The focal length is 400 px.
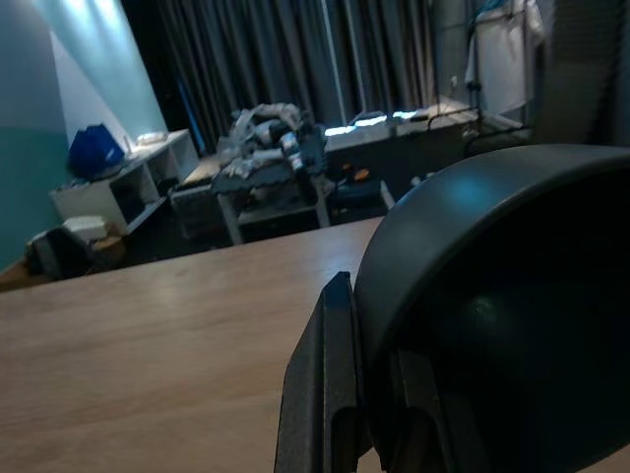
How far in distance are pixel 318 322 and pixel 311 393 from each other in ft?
0.053

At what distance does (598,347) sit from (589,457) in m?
0.030

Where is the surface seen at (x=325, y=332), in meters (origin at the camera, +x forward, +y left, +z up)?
(0.076, -0.002, -0.019)

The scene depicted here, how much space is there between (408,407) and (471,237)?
3.0cm

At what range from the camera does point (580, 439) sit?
0.341 ft

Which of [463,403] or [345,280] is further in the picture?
[345,280]

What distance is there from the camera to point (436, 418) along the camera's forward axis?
0.064 metres

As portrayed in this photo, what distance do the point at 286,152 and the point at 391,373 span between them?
1.704m

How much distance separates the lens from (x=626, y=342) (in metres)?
0.110

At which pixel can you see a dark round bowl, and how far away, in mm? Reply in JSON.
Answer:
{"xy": [492, 297], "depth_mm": 137}

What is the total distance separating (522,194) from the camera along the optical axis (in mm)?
67

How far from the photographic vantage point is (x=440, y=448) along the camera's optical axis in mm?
62

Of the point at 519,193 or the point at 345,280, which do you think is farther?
the point at 345,280

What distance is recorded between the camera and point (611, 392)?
0.107 meters

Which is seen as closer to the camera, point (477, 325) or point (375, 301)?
point (375, 301)

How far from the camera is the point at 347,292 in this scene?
8.8 centimetres

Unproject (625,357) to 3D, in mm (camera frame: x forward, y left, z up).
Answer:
(109, -85, -34)

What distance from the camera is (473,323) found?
13.8 cm
